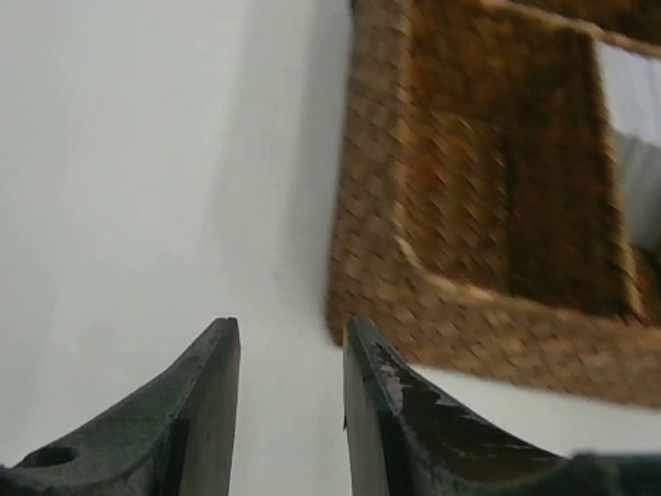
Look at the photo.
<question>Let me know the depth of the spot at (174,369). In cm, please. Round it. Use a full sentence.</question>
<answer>The spot at (174,369) is at a depth of 11 cm.</answer>
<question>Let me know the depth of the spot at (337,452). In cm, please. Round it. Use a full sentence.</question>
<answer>The spot at (337,452) is at a depth of 26 cm.</answer>
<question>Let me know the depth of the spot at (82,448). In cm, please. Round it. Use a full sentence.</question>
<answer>The spot at (82,448) is at a depth of 7 cm.</answer>
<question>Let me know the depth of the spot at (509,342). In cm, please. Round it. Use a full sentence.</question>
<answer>The spot at (509,342) is at a depth of 24 cm.</answer>
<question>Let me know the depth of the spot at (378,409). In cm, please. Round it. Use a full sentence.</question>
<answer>The spot at (378,409) is at a depth of 9 cm.</answer>
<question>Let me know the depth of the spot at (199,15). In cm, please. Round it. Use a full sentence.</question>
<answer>The spot at (199,15) is at a depth of 34 cm.</answer>
